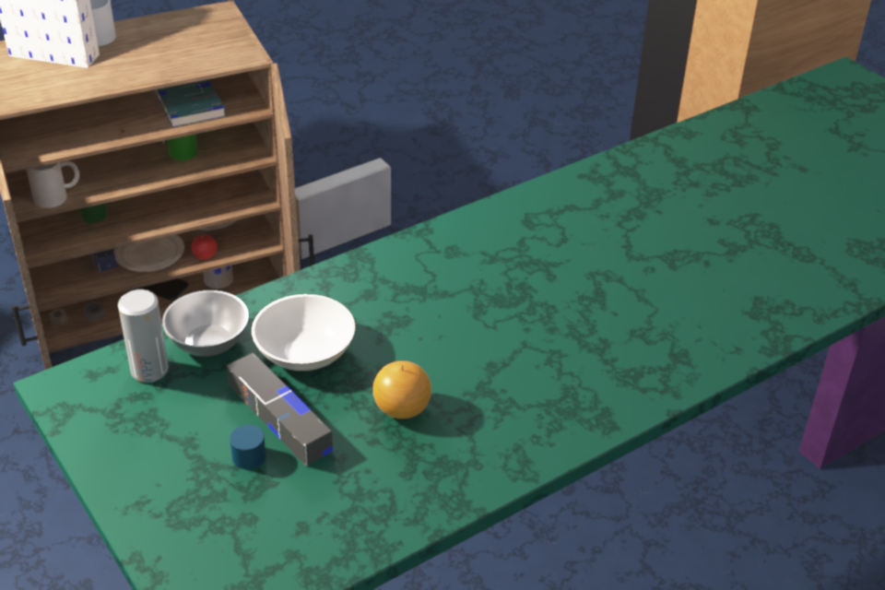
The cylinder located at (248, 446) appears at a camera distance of 1.7 m.
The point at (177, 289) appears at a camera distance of 3.3 m.
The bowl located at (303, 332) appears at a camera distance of 1.9 m.
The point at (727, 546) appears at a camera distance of 2.7 m.
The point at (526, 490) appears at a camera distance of 1.7 m.
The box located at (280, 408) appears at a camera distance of 1.7 m.
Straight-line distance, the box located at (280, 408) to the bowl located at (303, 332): 0.2 m.
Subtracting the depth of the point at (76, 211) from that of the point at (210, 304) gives -1.2 m.
